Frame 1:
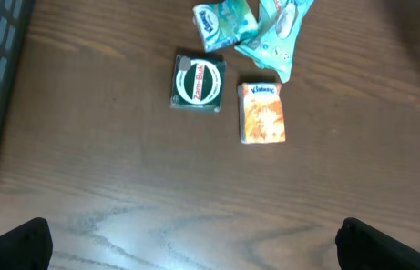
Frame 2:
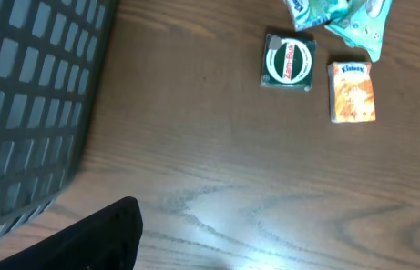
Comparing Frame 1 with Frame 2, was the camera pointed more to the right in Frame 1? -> yes
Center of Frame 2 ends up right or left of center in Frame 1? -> left
